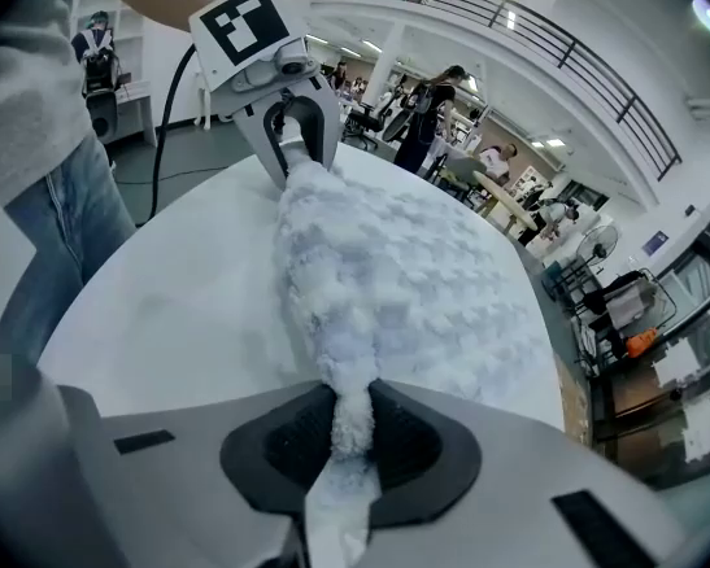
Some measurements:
Depth of point (264, 144) from the viewer (cm)? Return JSON. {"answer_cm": 15.6}
Range to point (515, 396) (cm)? Return JSON. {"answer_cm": 16.9}
If I'm looking through this camera, how far away is point (326, 179) (cm)? Return JSON. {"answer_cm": 16.4}
Depth-wise, which is further back, point (221, 311) or point (536, 315)? Return JSON. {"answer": "point (536, 315)"}
What's the camera's distance to point (492, 139) (cm)? Return JSON. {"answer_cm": 357.2}
Say the depth of point (530, 278). Give it in cm. Return JSON. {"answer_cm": 241.8}
Give the 3D distance separating point (221, 311) and point (264, 144). Give it in cm. Return JSON. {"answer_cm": 15.9}
